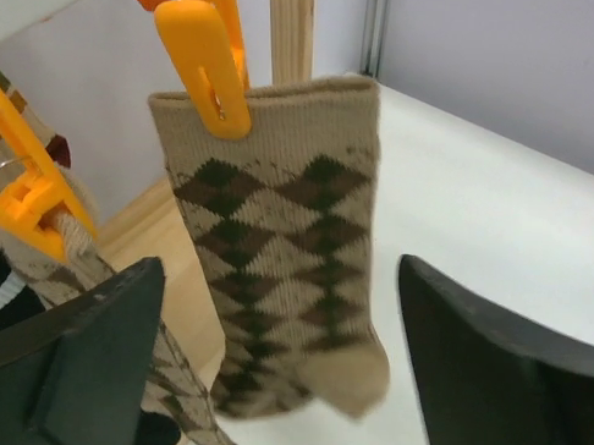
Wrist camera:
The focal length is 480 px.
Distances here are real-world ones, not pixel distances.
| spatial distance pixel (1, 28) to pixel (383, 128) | 28.1 inches. |
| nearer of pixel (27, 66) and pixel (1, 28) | Pixel (1, 28). |
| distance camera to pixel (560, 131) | 30.0 inches. |
